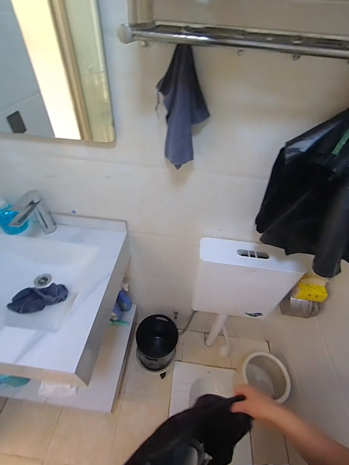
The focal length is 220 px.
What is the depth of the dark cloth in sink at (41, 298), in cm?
74.1
